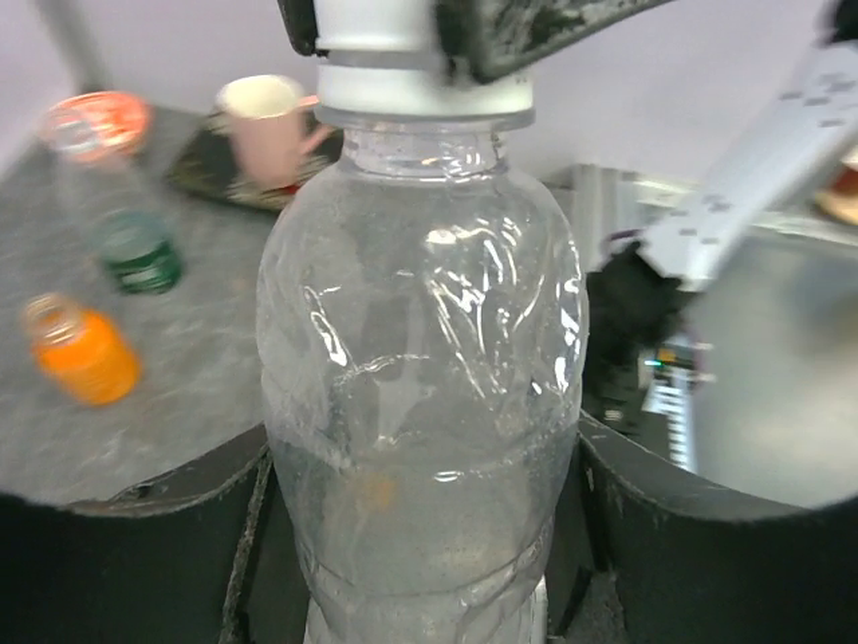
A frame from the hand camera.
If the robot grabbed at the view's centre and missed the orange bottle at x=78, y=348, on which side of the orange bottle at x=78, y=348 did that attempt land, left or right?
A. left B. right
B
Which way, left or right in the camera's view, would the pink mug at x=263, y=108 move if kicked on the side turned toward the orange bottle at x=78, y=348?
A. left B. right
B
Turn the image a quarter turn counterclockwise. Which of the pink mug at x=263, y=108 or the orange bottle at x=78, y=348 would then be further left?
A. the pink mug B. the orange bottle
A
